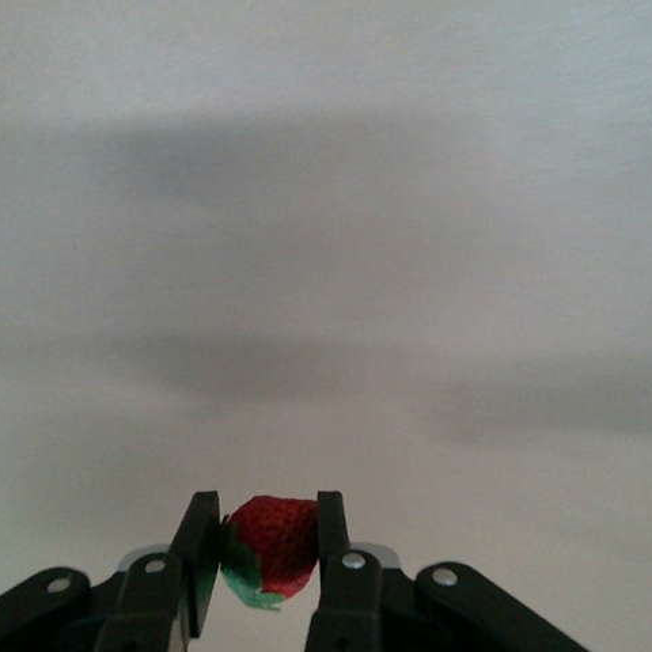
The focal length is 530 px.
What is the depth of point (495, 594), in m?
0.103
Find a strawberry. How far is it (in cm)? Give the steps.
Position in the image: (269, 535)
Edges: (267, 609), (271, 497)
Size in pixels = √((271 - 267)² + (609 - 497)²) = 112 px
Physical size ≈ 2.9 cm
Depth = focal length × physical size / size in pixels = 530 × 2.9 / 112 = 13.7 cm
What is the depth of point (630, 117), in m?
0.189
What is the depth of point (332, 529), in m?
0.134
